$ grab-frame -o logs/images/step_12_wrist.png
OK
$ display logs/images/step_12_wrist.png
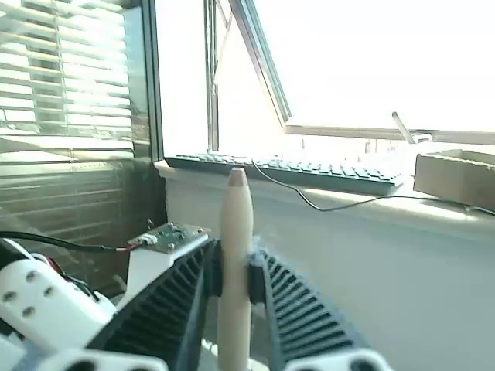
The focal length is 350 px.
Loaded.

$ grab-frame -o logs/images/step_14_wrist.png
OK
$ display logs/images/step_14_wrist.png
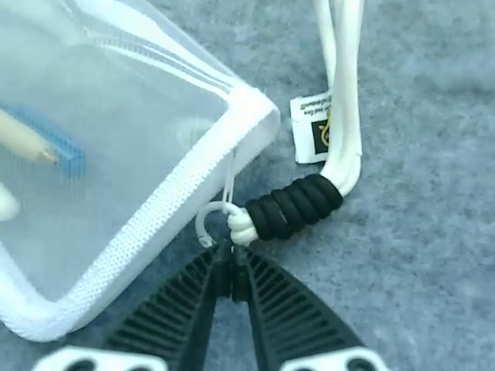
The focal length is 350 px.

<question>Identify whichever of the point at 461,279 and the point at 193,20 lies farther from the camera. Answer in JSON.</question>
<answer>{"value": "point at 193,20"}</answer>
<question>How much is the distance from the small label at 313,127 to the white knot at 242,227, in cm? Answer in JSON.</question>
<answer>{"value_cm": 5.2}</answer>
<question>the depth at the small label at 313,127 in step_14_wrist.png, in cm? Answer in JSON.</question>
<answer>{"value_cm": 14.4}</answer>
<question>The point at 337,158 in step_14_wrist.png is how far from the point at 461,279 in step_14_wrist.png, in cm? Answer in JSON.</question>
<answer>{"value_cm": 6.4}</answer>
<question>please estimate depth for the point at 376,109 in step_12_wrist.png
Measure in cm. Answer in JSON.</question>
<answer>{"value_cm": 91.0}</answer>
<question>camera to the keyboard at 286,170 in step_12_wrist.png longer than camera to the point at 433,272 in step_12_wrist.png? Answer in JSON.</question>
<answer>{"value": true}</answer>
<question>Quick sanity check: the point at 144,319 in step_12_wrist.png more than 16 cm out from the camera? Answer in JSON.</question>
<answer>{"value": false}</answer>
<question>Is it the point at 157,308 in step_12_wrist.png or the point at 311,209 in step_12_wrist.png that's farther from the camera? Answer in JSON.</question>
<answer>{"value": "point at 311,209 in step_12_wrist.png"}</answer>
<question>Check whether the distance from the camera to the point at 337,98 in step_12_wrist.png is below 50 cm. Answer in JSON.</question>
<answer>{"value": false}</answer>
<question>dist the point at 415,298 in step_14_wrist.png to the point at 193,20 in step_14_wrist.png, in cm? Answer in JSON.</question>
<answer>{"value_cm": 15.1}</answer>
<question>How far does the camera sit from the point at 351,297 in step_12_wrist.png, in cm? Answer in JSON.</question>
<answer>{"value_cm": 55.6}</answer>
